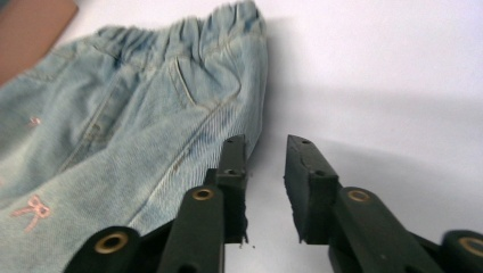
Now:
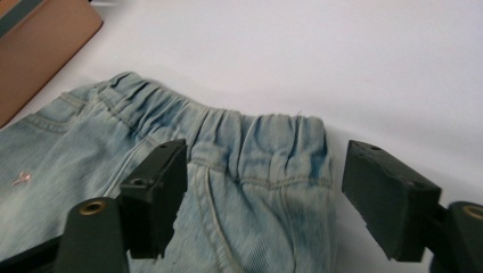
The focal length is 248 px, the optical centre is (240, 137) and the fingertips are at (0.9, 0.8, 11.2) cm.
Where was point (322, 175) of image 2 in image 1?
[254, 29]
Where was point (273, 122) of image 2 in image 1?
[219, 12]
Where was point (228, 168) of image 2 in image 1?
[192, 56]
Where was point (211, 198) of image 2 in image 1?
[182, 79]
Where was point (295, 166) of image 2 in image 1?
[235, 29]
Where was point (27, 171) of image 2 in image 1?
[36, 115]
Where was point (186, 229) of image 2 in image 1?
[167, 110]
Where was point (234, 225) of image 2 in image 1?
[202, 94]
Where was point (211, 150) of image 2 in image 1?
[177, 46]
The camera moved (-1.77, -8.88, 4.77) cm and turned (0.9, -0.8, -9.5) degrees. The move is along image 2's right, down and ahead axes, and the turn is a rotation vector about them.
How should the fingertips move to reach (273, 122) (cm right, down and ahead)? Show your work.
Same point in image 1: (219, 12)
Lens distortion: small
Without the rotation = (219, 12) rotated by (-0.9, 0.8, 9.5) degrees = (243, 15)
Shift in y = 15 - 122 = -107 px
Pixels from centre = 15 - 137 = -122 px
Depth = (focal length * move down - pixels from centre * move ahead) / shift = (248 * (-8.88) - (-122) * 4.77) / (-107) = (-2202.24 - (-581.94)) / (-107) = -1620.3 / (-107) = 15.1 cm
Right of the camera = (x - centre x) * depth / focal length = (273 - 240) * 15.1 / 248 = 2.0 cm
Down from the camera = (y - centre y) * depth / focal length = (122 - 137) * 15.1 / 248 = -0.9 cm
From the fingertips = (right, down, depth) - fingertips = (2.0, -0.9, 15.1) - (0.9, 0.8, 11.2) = (1.1, -1.7, 3.9) cm
Between the fingers? no
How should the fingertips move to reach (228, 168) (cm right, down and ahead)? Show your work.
Same point in image 1: (192, 56)
Lens distortion: small
Without the rotation = (192, 56) rotated by (-0.9, 0.8, 9.5) degrees = (209, 54)
Shift in y = 54 - 168 = -114 px
Pixels from centre = 54 - 137 = -83 px
Depth = (focal length * move down - pixels from centre * move ahead) / shift = (248 * (-8.88) - (-83) * 4.77) / (-114) = (-2202.24 - (-395.91)) / (-114) = -1806.33 / (-114) = 15.8 cm
Right of the camera = (x - centre x) * depth / focal length = (228 - 240) * 15.8 / 248 = -0.8 cm
Down from the camera = (y - centre y) * depth / focal length = (168 - 137) * 15.8 / 248 = 2.0 cm
From the fingertips = (right, down, depth) - fingertips = (-0.8, 2.0, 15.8) - (0.9, 0.8, 11.2) = (-1.7, 1.2, 4.6) cm
Between the fingers? no
